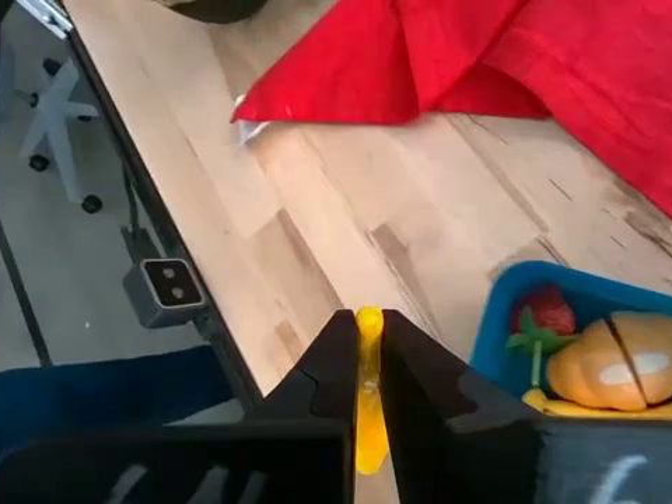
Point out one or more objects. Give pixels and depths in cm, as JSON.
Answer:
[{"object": "teal tupperware", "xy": [501, 315], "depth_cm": 22.8}]

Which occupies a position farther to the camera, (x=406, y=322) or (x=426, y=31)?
(x=426, y=31)

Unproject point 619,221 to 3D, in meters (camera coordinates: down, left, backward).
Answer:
(-0.016, -0.149, -0.239)

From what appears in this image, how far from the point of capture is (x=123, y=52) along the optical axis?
41.8cm

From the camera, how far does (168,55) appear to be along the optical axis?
1.284 ft

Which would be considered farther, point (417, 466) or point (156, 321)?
point (156, 321)

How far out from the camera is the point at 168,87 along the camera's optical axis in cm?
39.0

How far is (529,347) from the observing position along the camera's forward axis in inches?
9.22

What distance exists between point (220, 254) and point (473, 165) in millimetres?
201

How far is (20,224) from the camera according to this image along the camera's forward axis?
6.599ft

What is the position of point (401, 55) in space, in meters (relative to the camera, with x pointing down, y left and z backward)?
(-0.127, -0.042, -0.292)

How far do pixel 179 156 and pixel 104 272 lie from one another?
5.095 feet

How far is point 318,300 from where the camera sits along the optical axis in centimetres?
31.7

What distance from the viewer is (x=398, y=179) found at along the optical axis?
0.293m

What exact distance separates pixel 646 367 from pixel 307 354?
194 mm

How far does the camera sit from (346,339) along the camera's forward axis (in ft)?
0.286

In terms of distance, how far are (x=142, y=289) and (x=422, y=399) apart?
0.298 metres

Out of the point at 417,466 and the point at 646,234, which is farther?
the point at 646,234
